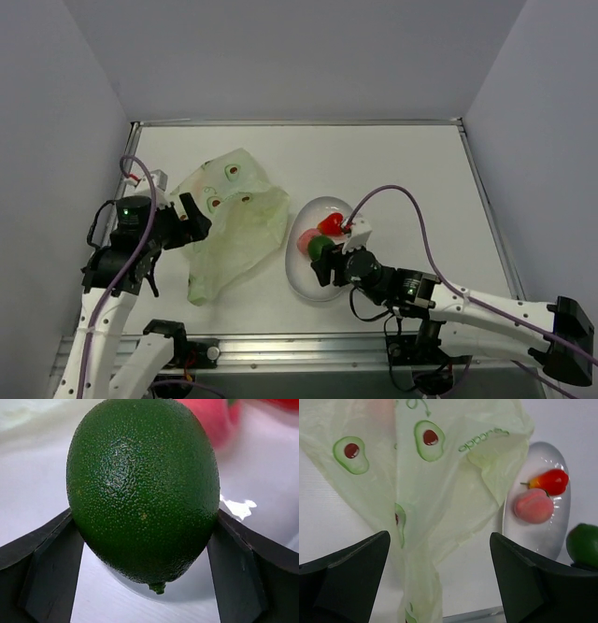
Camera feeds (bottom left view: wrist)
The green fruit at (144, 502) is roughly 6.6 centimetres across.
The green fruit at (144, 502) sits 9.8 centimetres from the camera.
